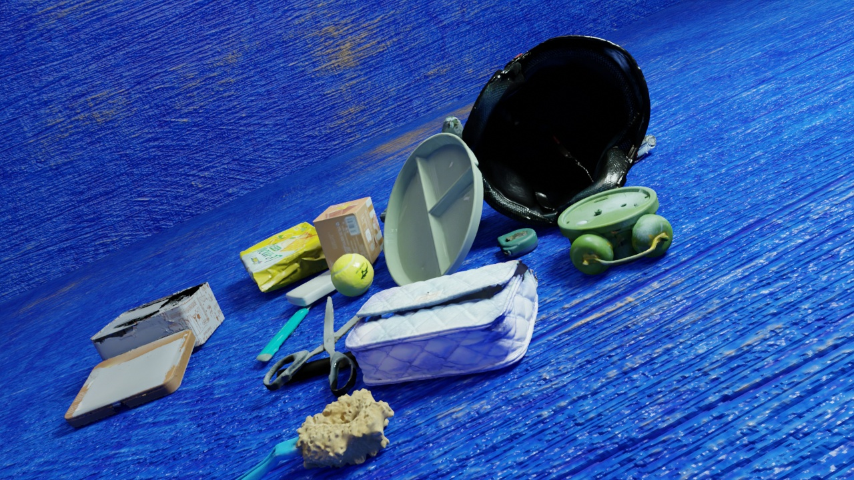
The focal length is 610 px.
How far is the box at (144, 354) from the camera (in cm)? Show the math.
Edge pixels: (208, 283), (71, 425)
True size ≈ 31.5 cm
Size in pixels = √((208 - 71)² + (425 - 283)²) = 197 px
Distance from the camera = focal length × true size / size in pixels = 610 × 31.5 / 197 = 97.5 cm
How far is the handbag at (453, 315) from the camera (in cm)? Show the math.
Edge pixels: (345, 347), (538, 302)
True size ≈ 21.2 cm
Size in pixels = √((538 - 345)² + (347 - 302)²) = 198 px
Distance from the camera = focal length × true size / size in pixels = 610 × 21.2 / 198 = 65.3 cm
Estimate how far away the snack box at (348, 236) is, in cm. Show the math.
Edge pixels: (355, 199), (372, 263)
True size ≈ 11.1 cm
Size in pixels = √((372 - 355)² + (263 - 199)²) = 66 px
Distance from the camera = focal length × true size / size in pixels = 610 × 11.1 / 66 = 102.6 cm
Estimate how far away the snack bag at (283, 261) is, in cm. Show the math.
Edge pixels: (247, 272), (320, 242)
True size ≈ 15.2 cm
Size in pixels = √((320 - 247)² + (272 - 242)²) = 79 px
Distance from the camera = focal length × true size / size in pixels = 610 × 15.2 / 79 = 117.4 cm
